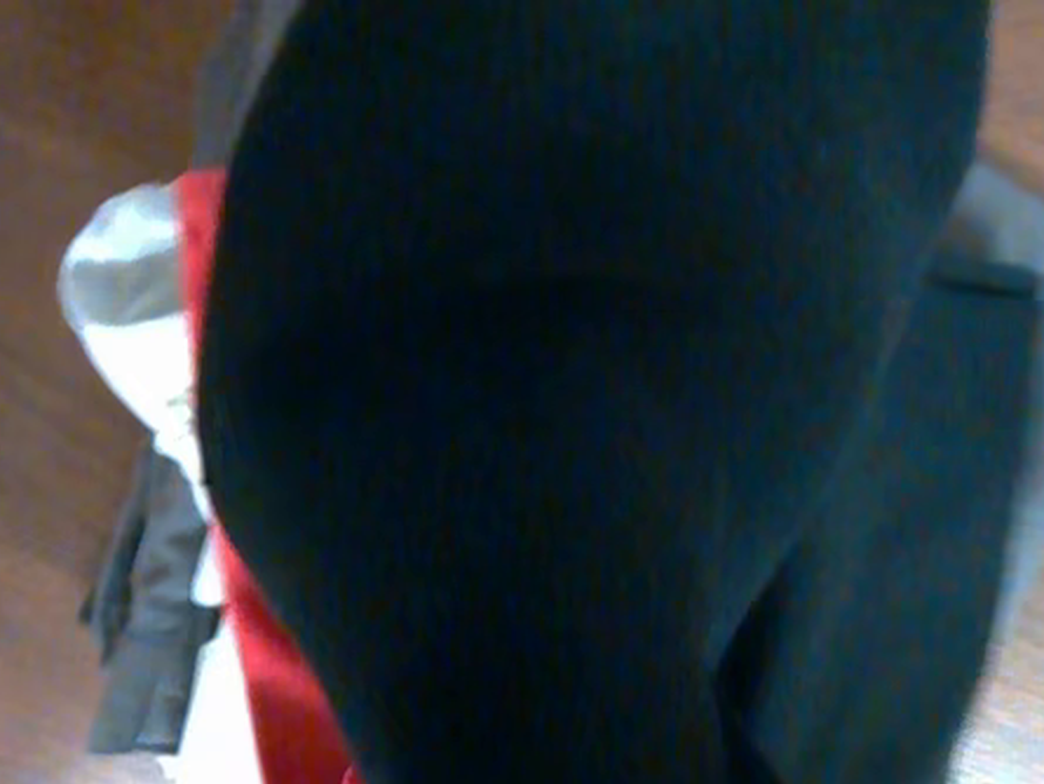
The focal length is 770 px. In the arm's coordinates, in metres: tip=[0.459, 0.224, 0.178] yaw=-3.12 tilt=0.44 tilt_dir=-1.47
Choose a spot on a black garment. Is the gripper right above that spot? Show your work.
Black garment: pixel (134, 719)
Going straight down, the gripper lands at: (620, 505)
Gap right in the image ≈ -0.147 m
Gap up in the image ≈ -0.061 m
Image right, in the arm's axes = (cos(yaw), sin(yaw)) = (cos(-3.12), sin(-3.12)) = (-1.000, -0.022)
Image up, in the arm's axes = (-sin(yaw), cos(yaw)) = (0.022, -1.000)
Move = gap right * image right + gap up * image up = -0.147 * (-1.000, -0.022) + (-0.061) * (0.022, -1.000) = (0.146, 0.064) m
Goal = tip + move = (0.459, 0.224) + (0.146, 0.064) = (0.605, 0.288) m
Distance to move = sqrt(0.146^2 + 0.064^2) = 0.159 m
Lined up (within 0.02 m)? 0.159 >= 0.02, so no
